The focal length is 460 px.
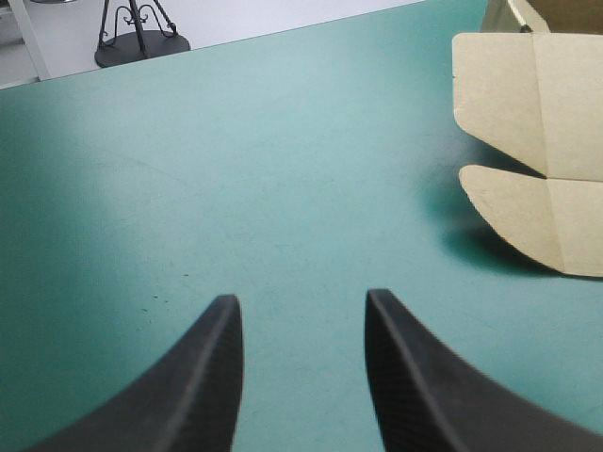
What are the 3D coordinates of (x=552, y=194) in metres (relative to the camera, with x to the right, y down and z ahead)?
(0.229, -0.008, 0.423)

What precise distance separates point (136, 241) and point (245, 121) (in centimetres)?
21.1

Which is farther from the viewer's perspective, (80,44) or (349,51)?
(80,44)

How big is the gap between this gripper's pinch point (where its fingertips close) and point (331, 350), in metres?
0.231

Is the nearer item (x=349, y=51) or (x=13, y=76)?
(x=349, y=51)

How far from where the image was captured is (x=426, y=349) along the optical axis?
0.086m

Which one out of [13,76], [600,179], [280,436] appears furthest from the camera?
[13,76]

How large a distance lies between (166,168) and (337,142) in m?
0.191

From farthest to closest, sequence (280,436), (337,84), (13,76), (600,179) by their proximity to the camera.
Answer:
(13,76) → (337,84) → (600,179) → (280,436)

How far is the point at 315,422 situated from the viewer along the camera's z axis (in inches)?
11.85

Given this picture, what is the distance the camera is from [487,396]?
0.071m

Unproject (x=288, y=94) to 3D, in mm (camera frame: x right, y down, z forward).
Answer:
(-12, -142, 608)

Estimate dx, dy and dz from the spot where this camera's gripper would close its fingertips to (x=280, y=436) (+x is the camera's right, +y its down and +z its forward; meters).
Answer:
(-0.013, 0.115, 0.175)

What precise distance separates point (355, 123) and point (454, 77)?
13.8 cm

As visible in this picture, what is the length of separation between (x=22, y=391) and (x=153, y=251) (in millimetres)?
138

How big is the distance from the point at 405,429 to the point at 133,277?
0.343 m

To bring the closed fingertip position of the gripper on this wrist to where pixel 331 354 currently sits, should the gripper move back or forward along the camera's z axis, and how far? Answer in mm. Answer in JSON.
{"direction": "forward", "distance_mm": 216}

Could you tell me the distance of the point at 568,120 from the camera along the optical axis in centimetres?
44.3

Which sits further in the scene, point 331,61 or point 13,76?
point 13,76

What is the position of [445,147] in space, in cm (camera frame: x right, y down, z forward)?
(16.5, -6.2, 52.3)

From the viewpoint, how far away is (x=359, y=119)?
22.22 inches

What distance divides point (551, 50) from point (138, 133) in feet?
1.467

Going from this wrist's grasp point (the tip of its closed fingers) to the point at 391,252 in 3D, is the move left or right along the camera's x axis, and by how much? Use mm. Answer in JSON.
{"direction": "right", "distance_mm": 80}

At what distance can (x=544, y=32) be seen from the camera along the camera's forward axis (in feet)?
1.552

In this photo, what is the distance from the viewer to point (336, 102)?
23.38 inches

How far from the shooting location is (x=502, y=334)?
0.347m

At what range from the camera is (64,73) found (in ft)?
6.609
